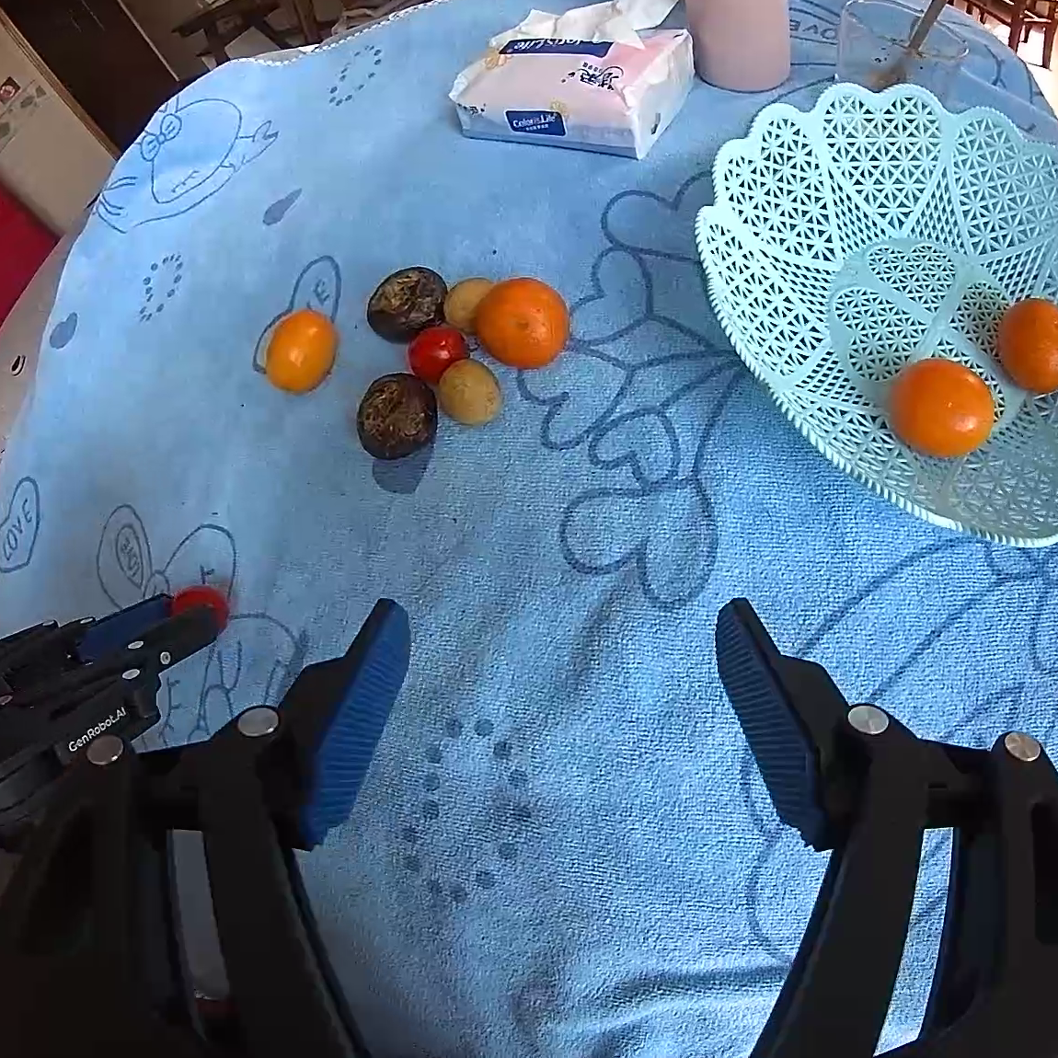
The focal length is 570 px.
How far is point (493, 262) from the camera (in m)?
0.273
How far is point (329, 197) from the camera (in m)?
0.335
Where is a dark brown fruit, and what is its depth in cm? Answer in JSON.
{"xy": [397, 408], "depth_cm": 23.4}
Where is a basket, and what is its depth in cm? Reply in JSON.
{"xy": [868, 234], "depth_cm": 22.3}
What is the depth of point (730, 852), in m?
0.157
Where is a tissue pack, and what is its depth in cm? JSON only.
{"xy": [546, 85], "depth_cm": 25.7}
